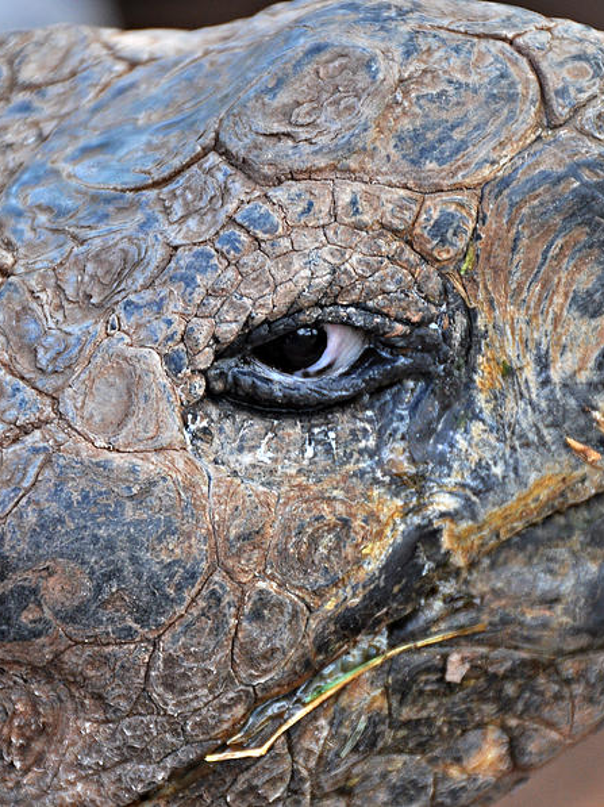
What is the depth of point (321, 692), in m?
1.454
